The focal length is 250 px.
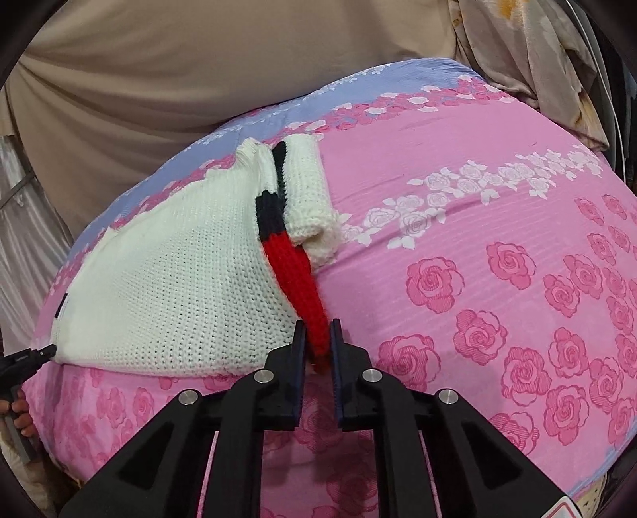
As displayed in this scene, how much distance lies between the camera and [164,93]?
0.42 metres

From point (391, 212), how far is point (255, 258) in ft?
0.35

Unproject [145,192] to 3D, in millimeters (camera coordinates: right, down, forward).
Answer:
(-427, -180, 471)

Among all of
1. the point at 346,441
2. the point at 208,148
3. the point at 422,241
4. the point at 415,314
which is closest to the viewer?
the point at 346,441

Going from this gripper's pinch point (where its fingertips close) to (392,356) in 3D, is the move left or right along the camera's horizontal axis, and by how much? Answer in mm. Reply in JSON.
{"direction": "right", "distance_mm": 36}

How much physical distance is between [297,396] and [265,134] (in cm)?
44.9

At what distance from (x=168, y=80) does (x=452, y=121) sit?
0.64 meters

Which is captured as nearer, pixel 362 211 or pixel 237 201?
pixel 362 211

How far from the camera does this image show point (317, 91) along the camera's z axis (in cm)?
45.7

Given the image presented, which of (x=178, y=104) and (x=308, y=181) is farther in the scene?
(x=178, y=104)

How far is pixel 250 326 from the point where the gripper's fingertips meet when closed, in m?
0.04

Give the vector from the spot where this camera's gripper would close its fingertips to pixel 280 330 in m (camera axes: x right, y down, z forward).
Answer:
(-0.023, -0.002, 0.002)

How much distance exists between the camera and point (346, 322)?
136 millimetres

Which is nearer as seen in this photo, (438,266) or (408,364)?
(408,364)

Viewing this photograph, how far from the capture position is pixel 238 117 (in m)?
0.56

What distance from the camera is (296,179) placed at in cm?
19.2

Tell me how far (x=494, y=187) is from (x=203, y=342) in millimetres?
251

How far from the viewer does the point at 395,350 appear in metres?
0.12

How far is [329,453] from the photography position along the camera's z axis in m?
0.09

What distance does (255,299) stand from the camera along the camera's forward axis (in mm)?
150

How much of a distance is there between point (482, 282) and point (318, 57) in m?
0.60

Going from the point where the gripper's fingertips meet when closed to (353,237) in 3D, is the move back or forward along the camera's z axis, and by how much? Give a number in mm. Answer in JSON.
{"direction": "forward", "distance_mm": 45}

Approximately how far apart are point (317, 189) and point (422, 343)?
127 mm

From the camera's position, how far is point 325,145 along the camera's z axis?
11.49 inches

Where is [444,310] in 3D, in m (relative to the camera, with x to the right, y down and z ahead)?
(0.068, 0.024, 0.121)

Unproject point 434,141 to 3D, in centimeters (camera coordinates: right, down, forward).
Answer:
(12.8, -14.0, 22.7)

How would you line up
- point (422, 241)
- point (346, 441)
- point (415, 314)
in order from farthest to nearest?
1. point (422, 241)
2. point (415, 314)
3. point (346, 441)
